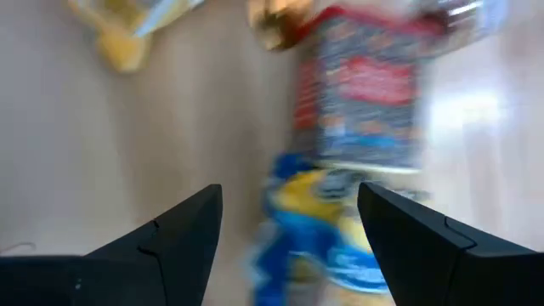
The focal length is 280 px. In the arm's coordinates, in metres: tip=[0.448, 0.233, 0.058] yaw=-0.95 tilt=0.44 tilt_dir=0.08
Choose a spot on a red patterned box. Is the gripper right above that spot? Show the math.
Red patterned box: at (365, 93)
Where the gripper would land: (280, 190)
Gap right in the picture ≈ 0.044 m
Gap up in the picture ≈ 0.049 m
Picture right, in the arm's axes = (cos(yaw), sin(yaw)) = (cos(-0.95), sin(-0.95)) = (0.582, -0.813)
Picture up, in the arm's axes = (-sin(yaw), cos(yaw)) = (0.813, 0.582)
Move = gap right × picture right + gap up × picture up = 0.044 × (0.582, -0.813) + 0.049 × (0.813, 0.582) = (0.065, -0.007) m
Goal = tip + move = (0.448, 0.233) + (0.065, -0.007) = (0.513, 0.226) m
Distance to move = √(0.065² + (-0.007)²) = 0.065 m
Lined up (within 0.02 m)? 0.065 ≥ 0.02, so no
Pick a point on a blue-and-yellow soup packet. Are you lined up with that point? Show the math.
Blue-and-yellow soup packet: at (319, 234)
Where the gripper would land: (280, 190)
Gap right in the picture ≈ 0.016 m
Gap up in the picture ≈ -0.020 m
Picture right, in the arm's axes = (cos(yaw), sin(yaw)) = (cos(-0.95), sin(-0.95)) = (0.582, -0.813)
Picture up, in the arm's axes = (-sin(yaw), cos(yaw)) = (0.813, 0.582)
Move = gap right × picture right + gap up × picture up = 0.016 × (0.582, -0.813) + (-0.020) × (0.813, 0.582) = (-0.007, -0.025) m
Goal = tip + move = (0.448, 0.233) + (-0.007, -0.025) = (0.441, 0.208) m
Distance to move = √((-0.007)² + (-0.025)²) = 0.026 m
Lined up (within 0.02 m)? 0.026 ≥ 0.02, so no
